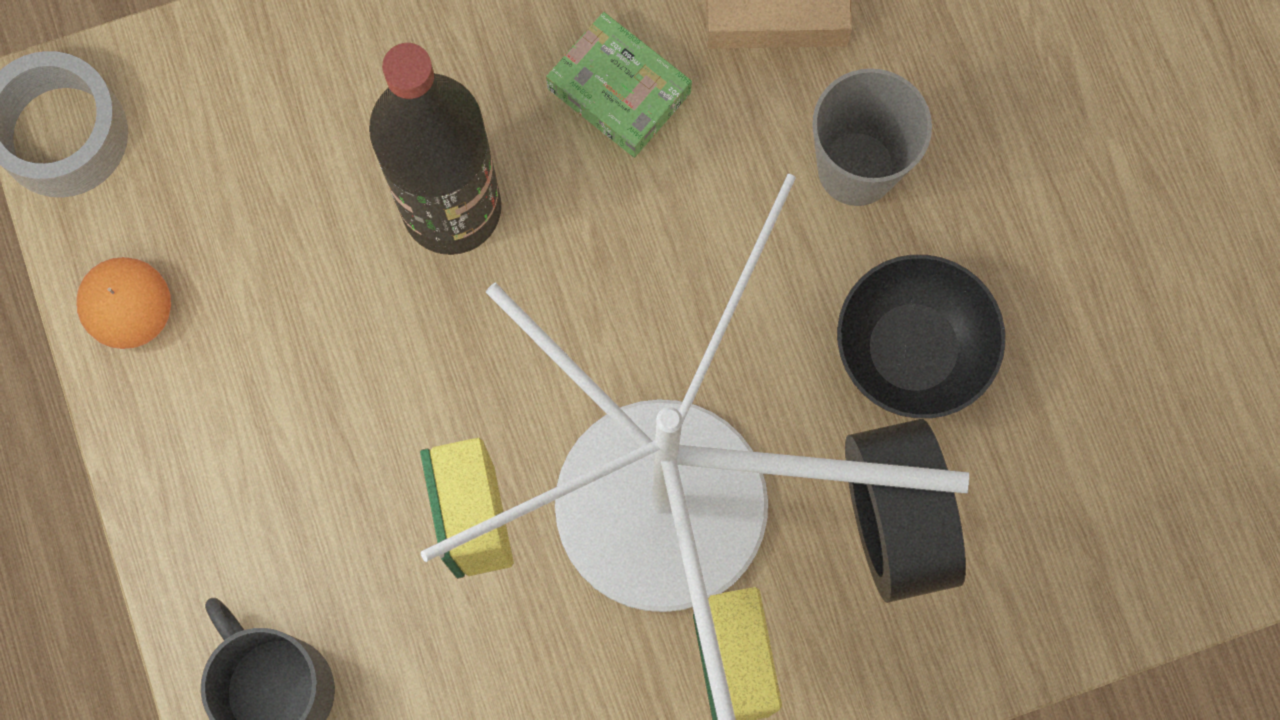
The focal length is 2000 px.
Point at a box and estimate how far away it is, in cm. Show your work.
Pixel: (619, 84)
Edges: (572, 47), (666, 121)
Apparent span = sqrt((666 - 572)^2 + (121 - 47)^2) = 120 px
Real span: about 9.2 cm
Depth = focal length * real span / apparent span = 2000 * 9.2 / 120 = 153.3 cm
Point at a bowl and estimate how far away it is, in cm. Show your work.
Pixel: (921, 336)
Edges: (861, 277), (980, 396)
Apparent span = sqrt((980 - 861)^2 + (396 - 277)^2) = 168 px
Real span: about 12.2 cm
Depth = focal length * real span / apparent span = 2000 * 12.2 / 168 = 145.2 cm
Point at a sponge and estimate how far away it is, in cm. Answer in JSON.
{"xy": [466, 505], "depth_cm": 113.4}
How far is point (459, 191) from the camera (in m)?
1.359
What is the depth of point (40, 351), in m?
2.226
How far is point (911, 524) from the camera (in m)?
1.213
